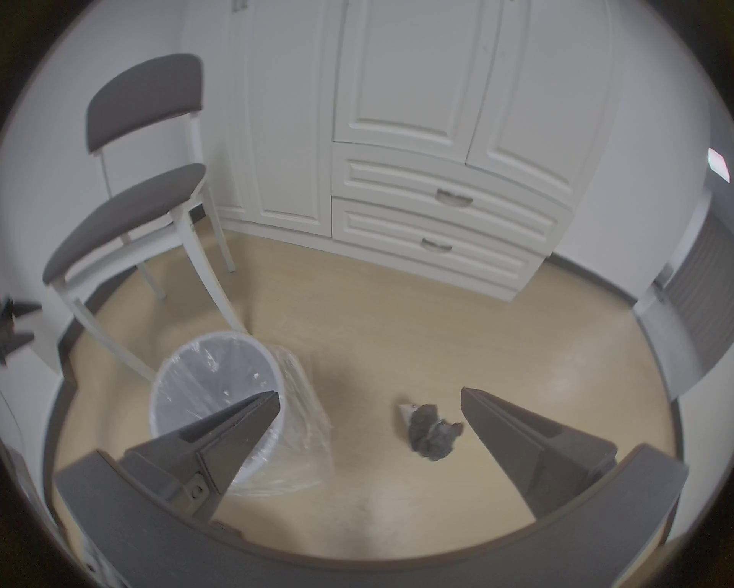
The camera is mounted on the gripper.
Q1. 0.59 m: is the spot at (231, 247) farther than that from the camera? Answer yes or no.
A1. Yes

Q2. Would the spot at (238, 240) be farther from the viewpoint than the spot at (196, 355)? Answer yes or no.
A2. Yes

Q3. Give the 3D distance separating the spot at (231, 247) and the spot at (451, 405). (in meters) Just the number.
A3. 1.080

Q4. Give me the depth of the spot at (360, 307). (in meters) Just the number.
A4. 0.657

